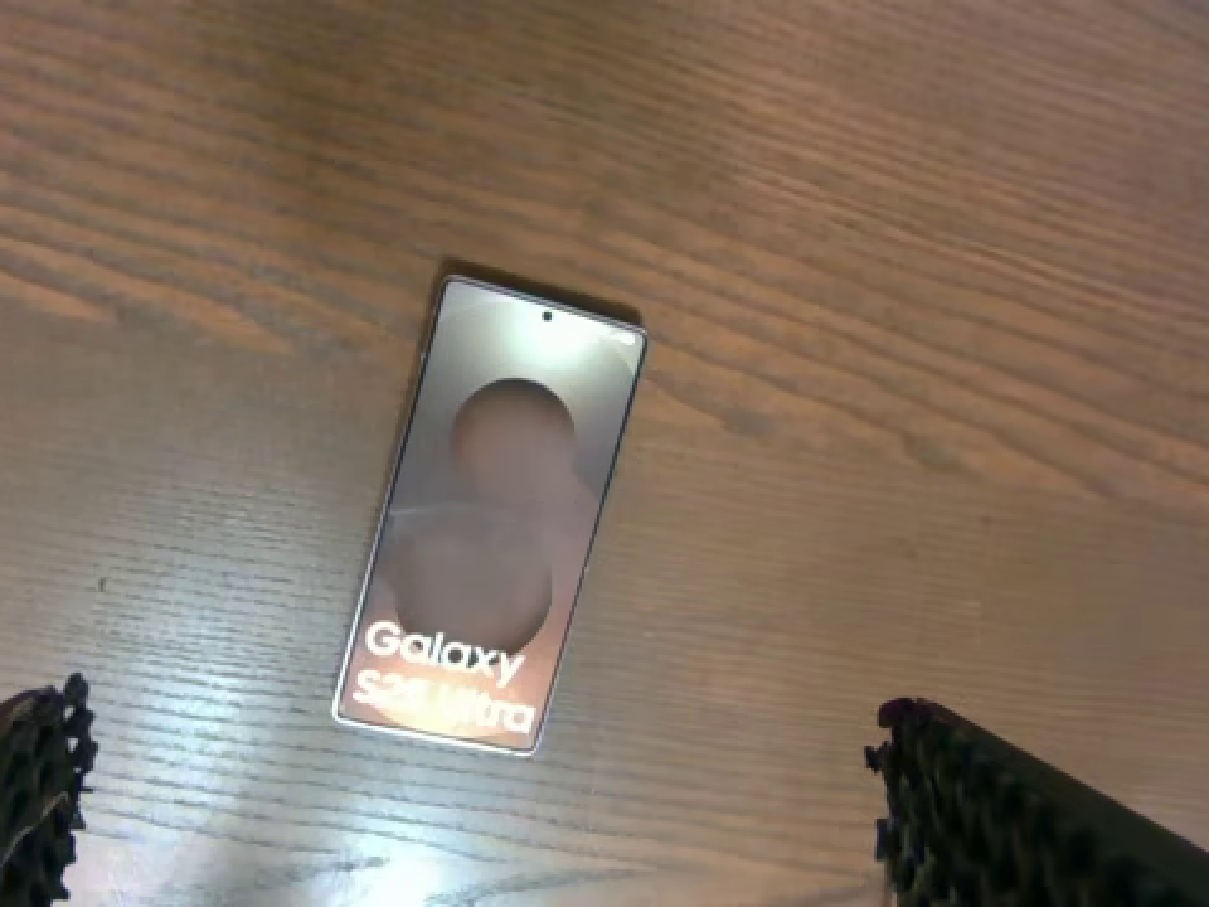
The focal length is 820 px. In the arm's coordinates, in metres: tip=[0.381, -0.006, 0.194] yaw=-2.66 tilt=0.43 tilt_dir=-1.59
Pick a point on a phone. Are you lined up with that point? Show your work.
Phone: at (532, 364)
Spot straight below the gripper: (379, 503)
Gap right in the image ≈ 0.054 m
Gap up in the image ≈ 0.050 m
Image right, in the arm's axes = (cos(yaw), sin(yaw)) = (cos(-2.66), sin(-2.66)) = (-0.886, -0.463)
Image up, in the arm's axes = (-sin(yaw), cos(yaw)) = (0.463, -0.886)
Move = gap right · image right + gap up · image up = 0.054 · (-0.886, -0.463) + 0.050 · (0.463, -0.886) = (-0.025, -0.069) m
New position = tip + move = (0.381, -0.006) + (-0.025, -0.069) = (0.356, -0.075) m
Distance to move = √((-0.025)² + (-0.069)²) = 0.073 m
Lined up (within 0.02 m)? 0.073 ≥ 0.02, so no
